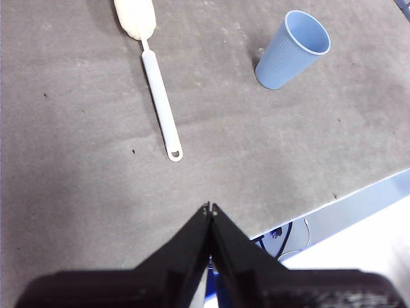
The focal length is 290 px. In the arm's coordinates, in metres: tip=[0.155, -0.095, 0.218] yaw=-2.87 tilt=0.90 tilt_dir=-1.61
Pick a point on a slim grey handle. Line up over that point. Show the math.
Slim grey handle: pixel (159, 100)
Where the gripper would land: (136, 268)
Error right in the picture ≈ 0.003 m
Error up in the picture ≈ 0.209 m
Picture right, in the arm's axes = (cos(yaw), sin(yaw)) = (cos(-2.87), sin(-2.87)) = (-0.963, -0.268)
Picture up, in the arm's axes = (-sin(yaw), cos(yaw)) = (0.268, -0.963)
Move = error right * picture right + error up * picture up = 0.003 * (-0.963, -0.268) + 0.209 * (0.268, -0.963) = (0.053, -0.202) m
Target = tip + move = (0.155, -0.095) + (0.053, -0.202) = (0.208, -0.297) m
Distance to move = sqrt(0.053^2 + (-0.202)^2) = 0.209 m
Lined up to begin with (within 0.02 m)? 0.209 >= 0.02, so no
